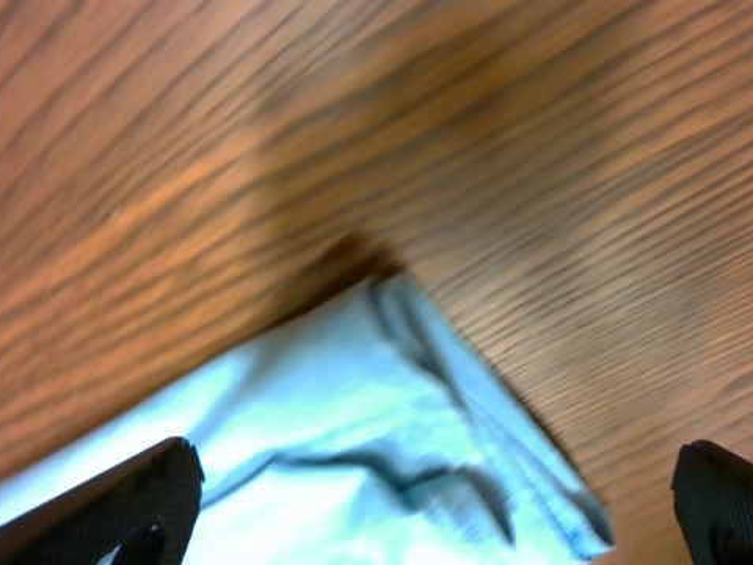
Does the ray from the fingers go within 4 cm of the fabric at (380,460)? Yes or no? No.
Please report the distance between the lens and the fabric at (380,460). Roughly 19.7 cm.
